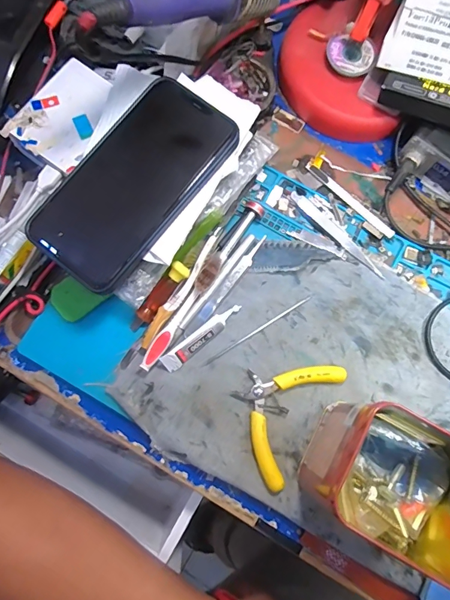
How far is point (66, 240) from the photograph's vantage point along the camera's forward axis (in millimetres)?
289

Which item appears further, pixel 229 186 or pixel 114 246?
pixel 229 186

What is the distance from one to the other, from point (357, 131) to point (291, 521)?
345 millimetres

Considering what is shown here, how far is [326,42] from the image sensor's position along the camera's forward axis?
37.2 cm

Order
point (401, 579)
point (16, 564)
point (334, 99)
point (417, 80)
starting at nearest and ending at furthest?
point (16, 564), point (401, 579), point (417, 80), point (334, 99)

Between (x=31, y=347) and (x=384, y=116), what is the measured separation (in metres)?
0.37

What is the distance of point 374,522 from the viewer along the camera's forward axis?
27.0 centimetres

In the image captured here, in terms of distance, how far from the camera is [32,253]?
33.2 centimetres

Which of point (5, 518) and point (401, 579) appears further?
point (401, 579)

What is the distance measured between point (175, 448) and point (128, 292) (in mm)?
126

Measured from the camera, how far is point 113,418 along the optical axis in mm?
325

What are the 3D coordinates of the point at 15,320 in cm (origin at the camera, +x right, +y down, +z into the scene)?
(-17.4, 1.7, 34.1)

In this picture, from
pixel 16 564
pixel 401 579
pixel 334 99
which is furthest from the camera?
pixel 334 99

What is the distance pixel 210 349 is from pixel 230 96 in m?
0.20

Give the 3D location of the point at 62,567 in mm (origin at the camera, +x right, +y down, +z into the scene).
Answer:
(-113, 185, 283)

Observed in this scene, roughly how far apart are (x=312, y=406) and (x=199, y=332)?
109 mm

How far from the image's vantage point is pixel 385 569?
0.994ft

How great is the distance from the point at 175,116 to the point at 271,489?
28.6 centimetres

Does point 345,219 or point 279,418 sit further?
point 345,219

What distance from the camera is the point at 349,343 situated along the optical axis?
34.4 cm

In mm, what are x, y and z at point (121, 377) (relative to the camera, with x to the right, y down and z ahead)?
(-83, 62, 327)

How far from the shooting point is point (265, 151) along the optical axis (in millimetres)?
347

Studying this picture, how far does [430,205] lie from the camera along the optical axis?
1.242ft
